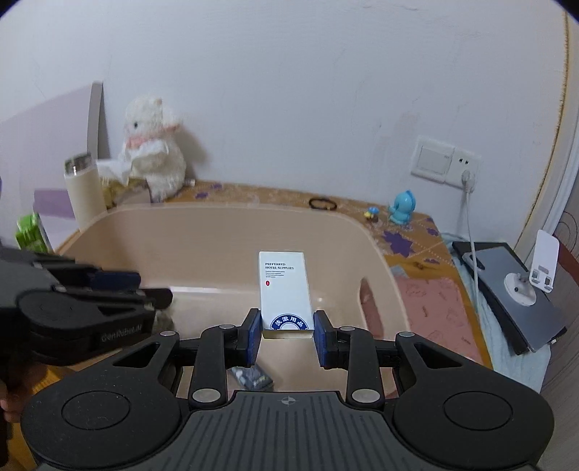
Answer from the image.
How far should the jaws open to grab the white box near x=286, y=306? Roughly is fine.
1 inch
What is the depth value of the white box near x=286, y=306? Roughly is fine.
6 inches
